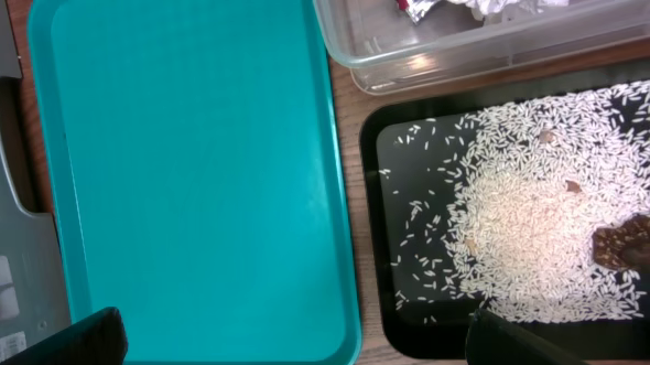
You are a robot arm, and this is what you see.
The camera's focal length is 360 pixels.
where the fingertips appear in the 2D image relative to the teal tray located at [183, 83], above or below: Below.
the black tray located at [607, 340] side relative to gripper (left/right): Right.
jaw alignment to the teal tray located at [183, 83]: Left 0.108 m and up 0.029 m.
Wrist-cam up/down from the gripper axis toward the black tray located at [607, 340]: Down.
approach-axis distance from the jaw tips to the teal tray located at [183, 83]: 0.282 m.
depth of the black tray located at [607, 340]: 0.259 m.
